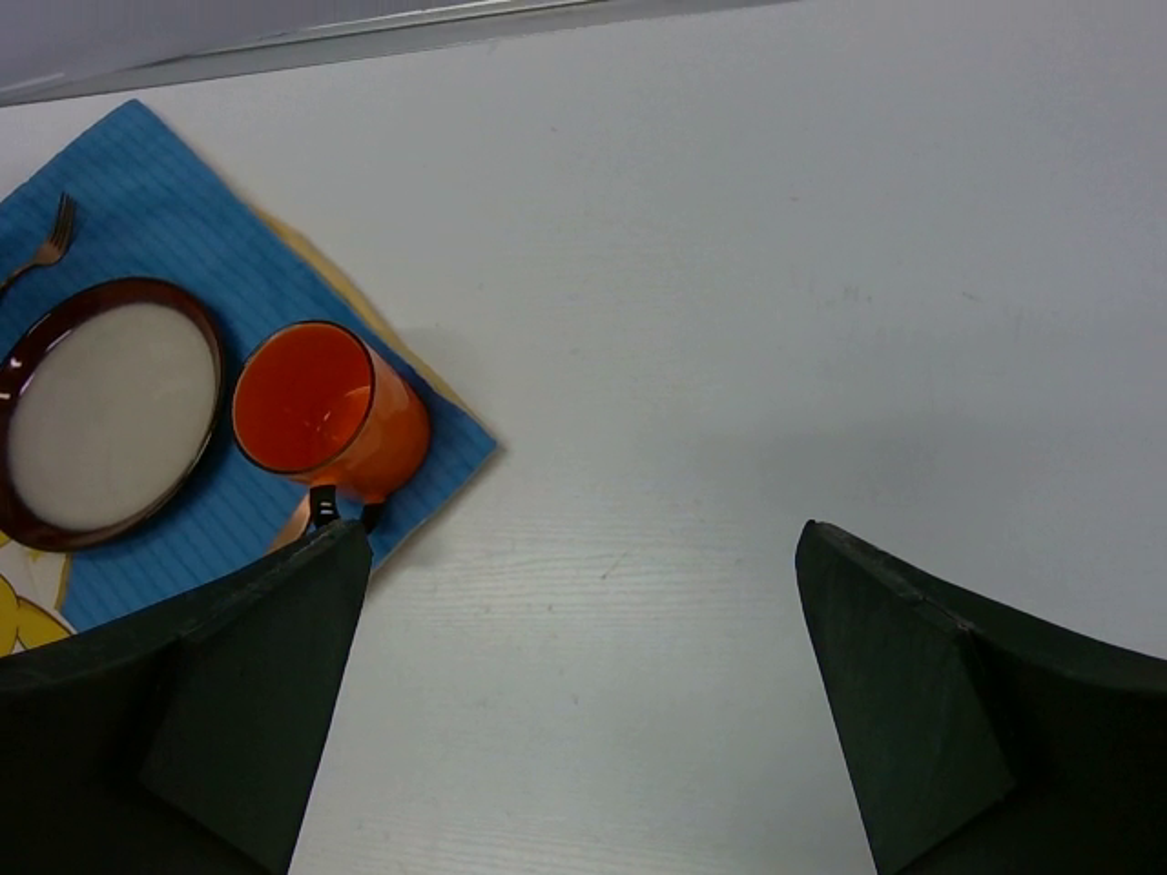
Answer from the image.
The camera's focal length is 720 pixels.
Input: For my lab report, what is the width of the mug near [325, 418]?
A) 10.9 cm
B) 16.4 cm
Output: A
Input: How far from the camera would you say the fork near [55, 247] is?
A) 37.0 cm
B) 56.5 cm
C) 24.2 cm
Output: B
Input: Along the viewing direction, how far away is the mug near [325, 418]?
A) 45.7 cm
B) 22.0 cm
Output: A
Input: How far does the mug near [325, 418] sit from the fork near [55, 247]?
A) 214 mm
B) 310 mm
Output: B
